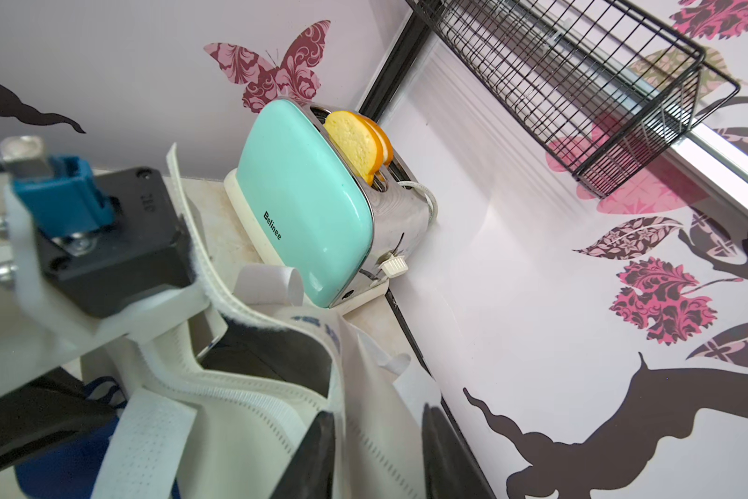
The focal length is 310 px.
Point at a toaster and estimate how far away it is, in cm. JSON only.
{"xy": [337, 227], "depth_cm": 36.5}
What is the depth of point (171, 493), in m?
0.131
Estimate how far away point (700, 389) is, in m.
0.318
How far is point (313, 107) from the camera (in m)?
0.427
